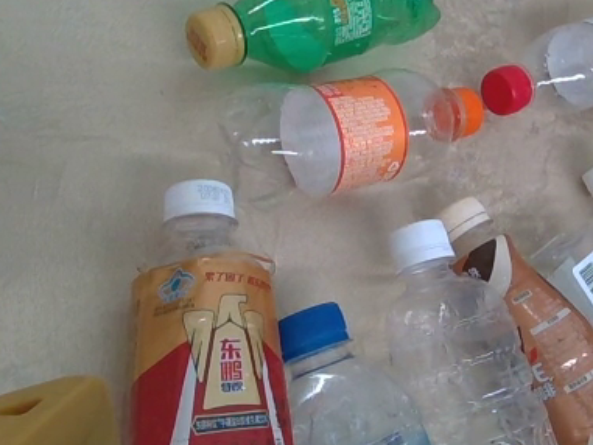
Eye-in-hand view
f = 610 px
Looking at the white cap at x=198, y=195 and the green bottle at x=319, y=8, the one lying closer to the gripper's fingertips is the white cap.
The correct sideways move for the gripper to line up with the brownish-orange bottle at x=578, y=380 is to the right.
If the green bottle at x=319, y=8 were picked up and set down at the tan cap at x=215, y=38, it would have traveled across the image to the left.
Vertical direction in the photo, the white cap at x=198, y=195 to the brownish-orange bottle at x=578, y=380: down.
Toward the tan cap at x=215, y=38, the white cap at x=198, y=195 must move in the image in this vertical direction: up.
